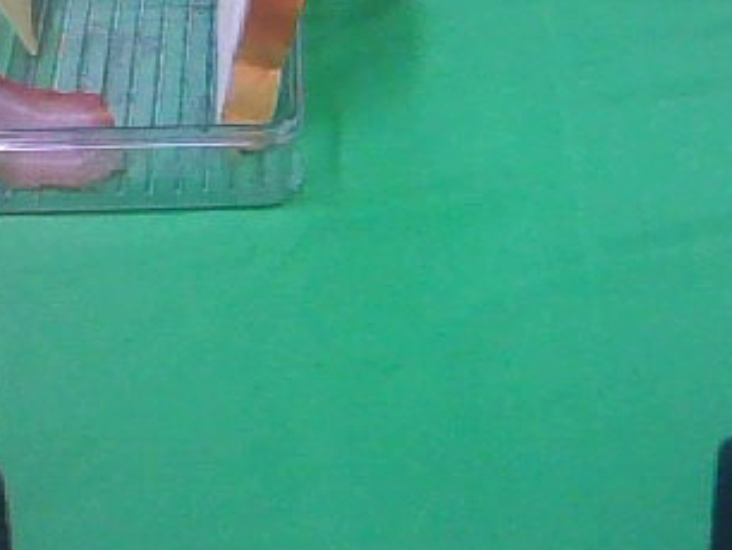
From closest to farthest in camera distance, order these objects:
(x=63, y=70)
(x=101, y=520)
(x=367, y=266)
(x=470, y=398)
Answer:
(x=101, y=520)
(x=470, y=398)
(x=367, y=266)
(x=63, y=70)

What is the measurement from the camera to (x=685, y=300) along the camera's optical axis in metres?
0.443

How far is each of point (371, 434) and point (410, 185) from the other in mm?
113

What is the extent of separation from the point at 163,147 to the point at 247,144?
0.102 ft

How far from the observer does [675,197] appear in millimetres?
473

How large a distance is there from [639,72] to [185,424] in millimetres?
251

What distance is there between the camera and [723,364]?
1.398 feet

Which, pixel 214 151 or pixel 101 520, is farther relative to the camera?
pixel 214 151

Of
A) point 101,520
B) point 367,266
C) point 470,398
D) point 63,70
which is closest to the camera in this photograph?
point 101,520

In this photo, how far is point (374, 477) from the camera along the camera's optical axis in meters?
0.395

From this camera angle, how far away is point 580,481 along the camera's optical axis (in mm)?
397

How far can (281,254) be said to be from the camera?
1.478 ft

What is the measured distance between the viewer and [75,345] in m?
0.423

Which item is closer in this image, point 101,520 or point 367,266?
point 101,520

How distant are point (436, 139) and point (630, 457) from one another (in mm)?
156

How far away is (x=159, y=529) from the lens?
1.254ft

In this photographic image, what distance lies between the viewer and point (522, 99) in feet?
1.652

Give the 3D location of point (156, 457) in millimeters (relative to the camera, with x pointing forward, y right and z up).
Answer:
(397, -69, -60)

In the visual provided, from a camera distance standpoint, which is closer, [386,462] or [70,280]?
[386,462]

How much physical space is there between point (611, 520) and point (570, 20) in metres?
0.242

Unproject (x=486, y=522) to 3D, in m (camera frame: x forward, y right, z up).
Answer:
(0.387, 0.039, -0.079)

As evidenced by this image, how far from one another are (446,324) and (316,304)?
0.156 feet

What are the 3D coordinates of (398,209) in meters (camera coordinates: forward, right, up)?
(0.466, 0.013, 0.026)
